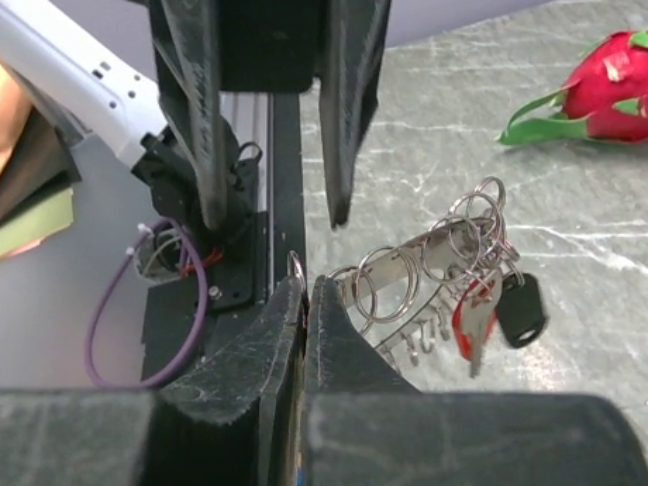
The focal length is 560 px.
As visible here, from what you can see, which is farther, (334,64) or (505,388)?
(505,388)

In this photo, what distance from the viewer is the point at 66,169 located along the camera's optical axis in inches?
28.27

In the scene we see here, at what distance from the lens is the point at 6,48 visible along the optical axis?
0.41 m

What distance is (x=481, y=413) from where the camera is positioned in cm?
3.3

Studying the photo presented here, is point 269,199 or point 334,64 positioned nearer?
point 334,64

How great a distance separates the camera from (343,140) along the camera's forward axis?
0.535 feet

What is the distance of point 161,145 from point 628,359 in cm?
39.2

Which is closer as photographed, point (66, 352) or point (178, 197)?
point (178, 197)

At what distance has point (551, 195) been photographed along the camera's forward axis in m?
0.50

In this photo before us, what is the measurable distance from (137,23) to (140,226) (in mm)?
277

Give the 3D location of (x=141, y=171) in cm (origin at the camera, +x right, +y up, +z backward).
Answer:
(-15.6, 6.2, -47.1)

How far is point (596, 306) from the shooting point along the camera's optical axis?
42.4cm

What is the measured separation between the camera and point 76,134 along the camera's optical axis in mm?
782

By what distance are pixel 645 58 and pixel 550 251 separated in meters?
0.18

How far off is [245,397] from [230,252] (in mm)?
490

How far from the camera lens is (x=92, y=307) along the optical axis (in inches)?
22.59

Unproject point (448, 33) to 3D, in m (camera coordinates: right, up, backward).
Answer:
(0.160, 0.270, -0.698)
